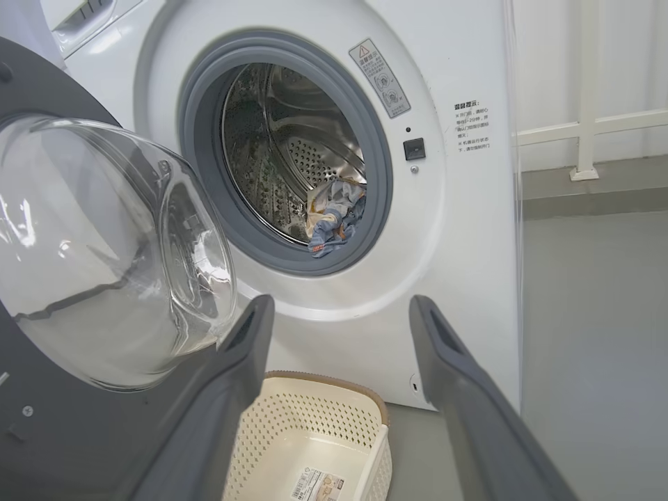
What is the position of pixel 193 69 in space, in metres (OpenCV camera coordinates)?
(-0.173, -0.224, 0.412)

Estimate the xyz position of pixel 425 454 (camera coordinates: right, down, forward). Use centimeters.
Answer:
(13.6, 30.3, 49.9)

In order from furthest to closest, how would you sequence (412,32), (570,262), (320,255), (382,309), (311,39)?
(570,262)
(320,255)
(382,309)
(311,39)
(412,32)

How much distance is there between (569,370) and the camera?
1.838 ft

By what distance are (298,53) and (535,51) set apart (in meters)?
0.845

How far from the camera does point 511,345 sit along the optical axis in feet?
1.333

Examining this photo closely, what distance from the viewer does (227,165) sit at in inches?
21.46

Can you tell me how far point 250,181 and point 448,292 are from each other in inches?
18.18

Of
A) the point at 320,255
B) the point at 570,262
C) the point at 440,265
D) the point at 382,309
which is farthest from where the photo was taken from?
the point at 570,262

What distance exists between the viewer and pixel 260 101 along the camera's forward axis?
2.184 ft

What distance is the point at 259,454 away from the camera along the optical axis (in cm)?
56.4

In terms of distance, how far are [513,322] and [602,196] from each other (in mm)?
774

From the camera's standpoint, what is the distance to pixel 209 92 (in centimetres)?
43.1

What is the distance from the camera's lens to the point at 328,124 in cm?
67.3

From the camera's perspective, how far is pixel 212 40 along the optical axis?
14.98 inches

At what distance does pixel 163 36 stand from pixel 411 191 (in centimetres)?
35.0

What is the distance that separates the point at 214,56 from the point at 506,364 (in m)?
0.514

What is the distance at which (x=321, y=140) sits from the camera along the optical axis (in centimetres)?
69.7

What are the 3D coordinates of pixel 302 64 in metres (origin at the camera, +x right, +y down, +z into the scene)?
(-0.033, -0.194, 0.352)

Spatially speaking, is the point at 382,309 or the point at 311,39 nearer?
the point at 311,39

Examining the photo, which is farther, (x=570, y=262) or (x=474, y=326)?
(x=570, y=262)

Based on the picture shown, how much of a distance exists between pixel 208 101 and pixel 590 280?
83.0 centimetres

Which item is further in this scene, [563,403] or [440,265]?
[563,403]
